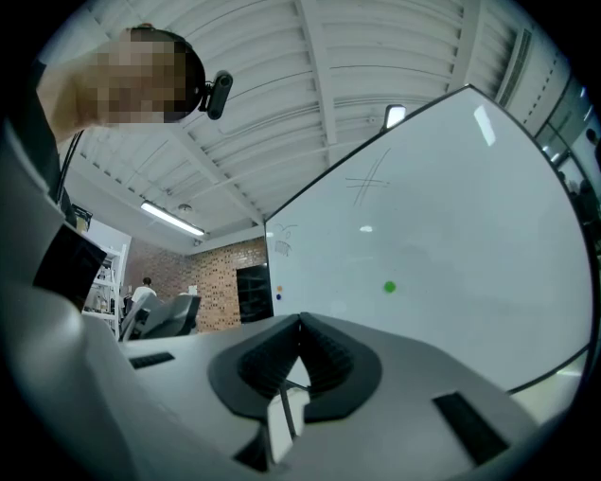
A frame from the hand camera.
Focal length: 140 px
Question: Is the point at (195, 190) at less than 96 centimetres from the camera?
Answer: nope

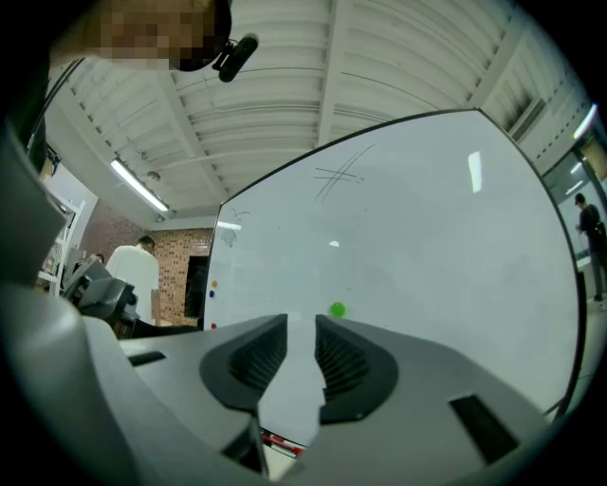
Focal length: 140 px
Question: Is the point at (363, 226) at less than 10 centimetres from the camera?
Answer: nope

